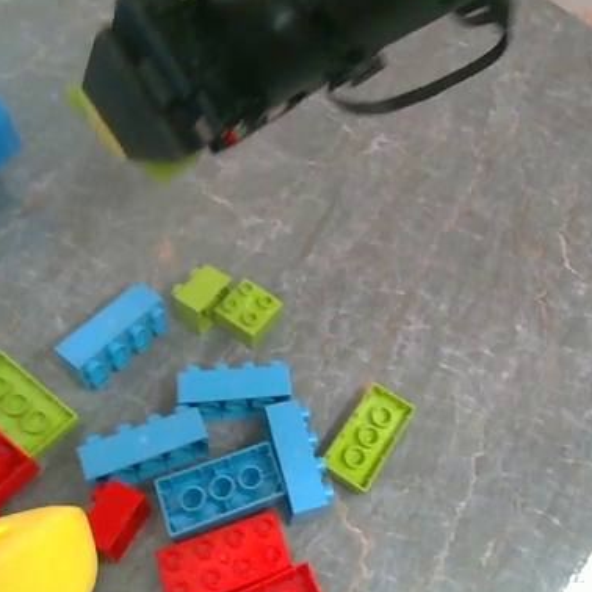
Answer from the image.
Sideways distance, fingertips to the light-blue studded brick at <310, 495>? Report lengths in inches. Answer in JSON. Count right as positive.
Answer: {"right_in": -1.8}
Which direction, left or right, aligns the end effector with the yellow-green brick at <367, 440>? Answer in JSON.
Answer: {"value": "left"}
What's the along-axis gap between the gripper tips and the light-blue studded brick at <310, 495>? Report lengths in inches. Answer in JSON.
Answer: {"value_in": 7.2}
